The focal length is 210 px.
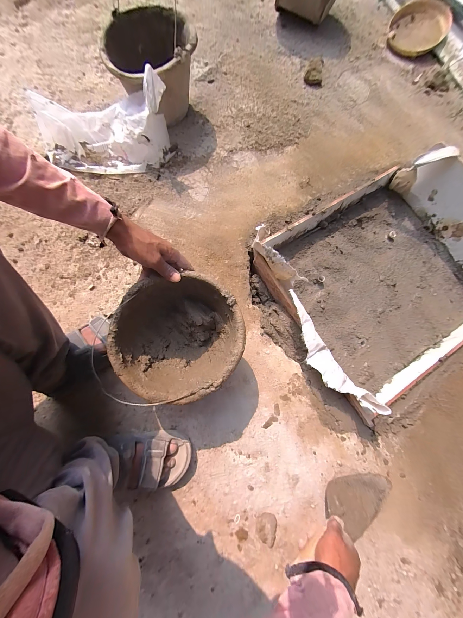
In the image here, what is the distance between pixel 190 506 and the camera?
0.45 metres

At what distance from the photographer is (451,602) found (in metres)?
0.42

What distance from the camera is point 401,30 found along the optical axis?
0.78 meters

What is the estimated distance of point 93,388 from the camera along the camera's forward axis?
0.47m

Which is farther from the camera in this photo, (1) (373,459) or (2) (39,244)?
(2) (39,244)

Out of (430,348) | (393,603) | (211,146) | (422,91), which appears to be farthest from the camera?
(422,91)

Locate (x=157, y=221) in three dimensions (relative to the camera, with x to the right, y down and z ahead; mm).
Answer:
(-211, -244, 599)

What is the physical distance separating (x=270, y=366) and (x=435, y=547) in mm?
500

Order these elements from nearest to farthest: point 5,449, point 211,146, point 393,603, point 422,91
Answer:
point 5,449
point 393,603
point 211,146
point 422,91

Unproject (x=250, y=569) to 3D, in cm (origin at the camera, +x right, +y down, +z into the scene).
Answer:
(3.8, 54.1, 42.5)

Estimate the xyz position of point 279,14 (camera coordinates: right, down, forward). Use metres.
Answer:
(0.166, -1.023, 0.782)

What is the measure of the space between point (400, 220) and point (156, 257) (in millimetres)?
743

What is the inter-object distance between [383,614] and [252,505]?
1.043 ft

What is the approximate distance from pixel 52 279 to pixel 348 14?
1.35 meters

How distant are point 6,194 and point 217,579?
0.76 meters

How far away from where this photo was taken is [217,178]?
0.64 meters

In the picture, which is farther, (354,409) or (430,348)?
(430,348)

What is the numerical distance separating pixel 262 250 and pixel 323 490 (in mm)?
550

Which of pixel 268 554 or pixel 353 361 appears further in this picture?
pixel 353 361

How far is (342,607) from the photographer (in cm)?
25.4

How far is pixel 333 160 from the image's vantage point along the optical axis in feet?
2.19

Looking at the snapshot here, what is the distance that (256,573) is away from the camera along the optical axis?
42.4 cm

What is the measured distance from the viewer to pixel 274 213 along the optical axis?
2.045 feet
